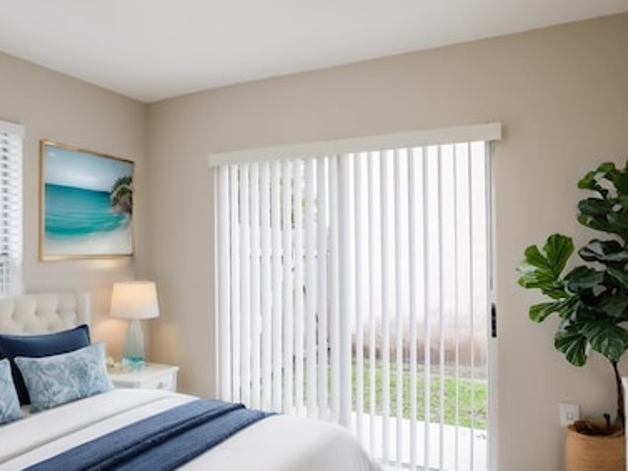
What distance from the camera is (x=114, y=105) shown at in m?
4.10

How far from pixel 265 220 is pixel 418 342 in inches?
55.5

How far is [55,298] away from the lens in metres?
3.37

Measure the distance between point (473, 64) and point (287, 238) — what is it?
164 cm

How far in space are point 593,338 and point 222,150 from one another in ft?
9.17

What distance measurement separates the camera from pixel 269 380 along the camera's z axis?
3.81 meters

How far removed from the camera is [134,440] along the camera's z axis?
7.03 ft

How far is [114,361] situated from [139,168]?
1594mm

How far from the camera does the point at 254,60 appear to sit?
3.57 metres

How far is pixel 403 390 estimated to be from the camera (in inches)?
133

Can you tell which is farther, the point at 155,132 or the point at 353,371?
the point at 155,132

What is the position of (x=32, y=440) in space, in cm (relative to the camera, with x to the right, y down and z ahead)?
(-126, 91, 218)

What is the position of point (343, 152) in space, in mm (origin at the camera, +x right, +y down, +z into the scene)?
(193, -552, 3589)

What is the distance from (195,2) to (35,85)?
147 centimetres

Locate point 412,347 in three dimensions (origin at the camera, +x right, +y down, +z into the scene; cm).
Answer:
(63, 73, 335)

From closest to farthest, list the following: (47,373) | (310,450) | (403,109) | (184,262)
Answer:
(310,450)
(47,373)
(403,109)
(184,262)

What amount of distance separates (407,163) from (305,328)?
133 centimetres

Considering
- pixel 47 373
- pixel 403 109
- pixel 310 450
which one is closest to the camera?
pixel 310 450

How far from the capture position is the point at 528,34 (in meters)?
3.21

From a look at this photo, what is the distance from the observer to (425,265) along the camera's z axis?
335cm

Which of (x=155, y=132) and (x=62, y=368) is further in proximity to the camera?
(x=155, y=132)

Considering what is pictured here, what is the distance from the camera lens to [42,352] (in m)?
2.90
